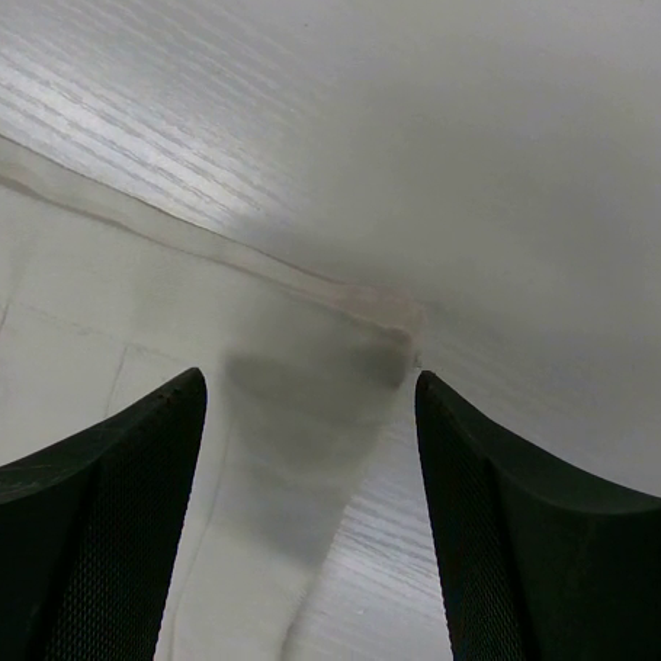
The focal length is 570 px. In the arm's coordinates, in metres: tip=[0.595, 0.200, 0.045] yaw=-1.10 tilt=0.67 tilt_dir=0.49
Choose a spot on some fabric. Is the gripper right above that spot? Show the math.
Fabric: pixel (22, 291)
Going straight down, the gripper lands at: (312, 359)
Offset right in the image: about -0.085 m
Offset up in the image: about 0.021 m
Image right, in the arm's axes = (cos(yaw), sin(yaw)) = (cos(-1.10), sin(-1.10)) = (0.454, -0.891)
Image up, in the arm's axes = (-sin(yaw), cos(yaw)) = (0.891, 0.454)
Move = offset right * image right + offset up * image up = -0.085 * (0.454, -0.891) + 0.021 * (0.891, 0.454) = (-0.020, 0.085) m
Goal = tip + move = (0.595, 0.200) + (-0.020, 0.085) = (0.575, 0.285) m
Length of the move = sqrt((-0.020)^2 + 0.085^2) = 0.087 m
Lined up (within 0.02 m)? 0.087 >= 0.02, so no
